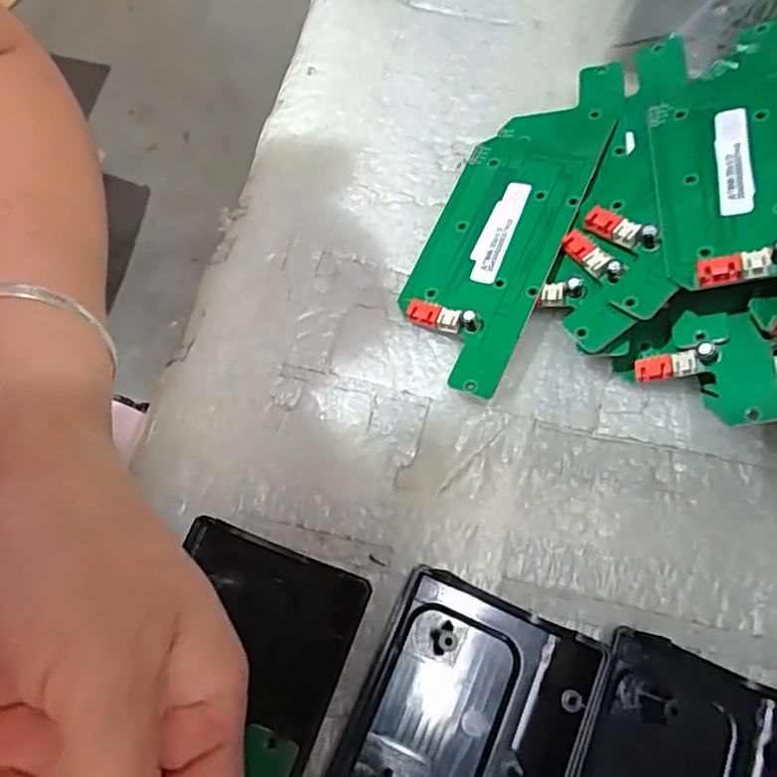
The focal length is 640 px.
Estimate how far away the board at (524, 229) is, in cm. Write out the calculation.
Edges: (600, 66), (450, 388)
Physical size ≈ 14.9 cm
Size in the image = √((600 − 450)² + (388 − 66)²) = 355 px
Depth = focal length × physical size ÷ size in the image = 640 × 14.9 ÷ 355 = 26.9 cm
